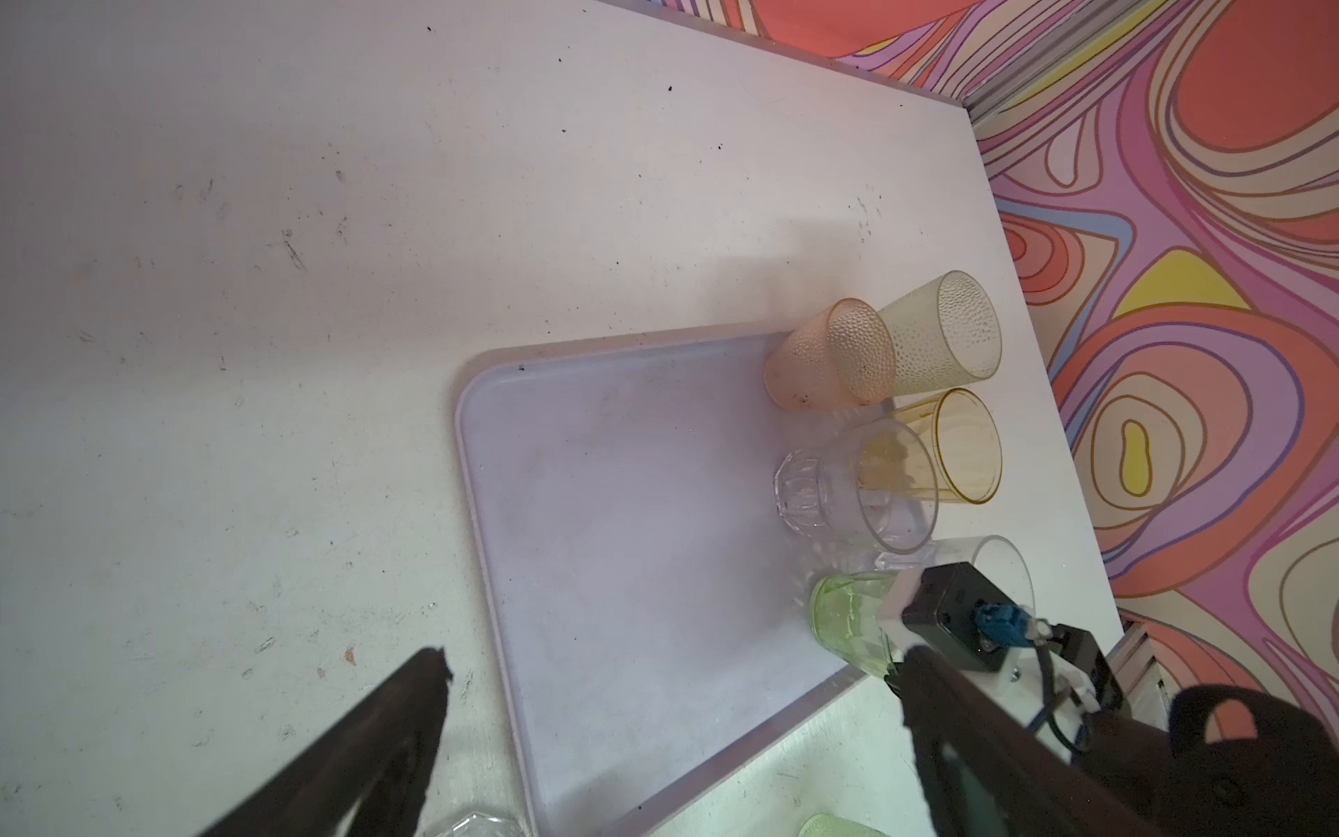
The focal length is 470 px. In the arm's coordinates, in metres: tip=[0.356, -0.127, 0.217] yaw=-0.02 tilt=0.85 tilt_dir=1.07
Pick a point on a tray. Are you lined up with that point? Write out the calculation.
Tray: at (644, 559)
Where the gripper would land, going straight down: (499, 596)
Offset right in the picture ≈ 0.090 m
Offset up in the picture ≈ 0.018 m
Picture right, in the arm's axes = (cos(yaw), sin(yaw)) = (cos(-0.02), sin(-0.02)) = (1.000, -0.020)
Picture up, in the arm's axes = (-sin(yaw), cos(yaw)) = (0.020, 1.000)
Move = offset right × picture right + offset up × picture up = 0.090 × (1.000, -0.020) + 0.018 × (0.020, 1.000) = (0.090, 0.016) m
Goal = tip + move = (0.356, -0.127) + (0.090, 0.016) = (0.446, -0.111) m
Distance to move = √(0.090² + 0.016²) = 0.091 m
Lined up (within 0.02 m)? 0.091 ≥ 0.02, so no
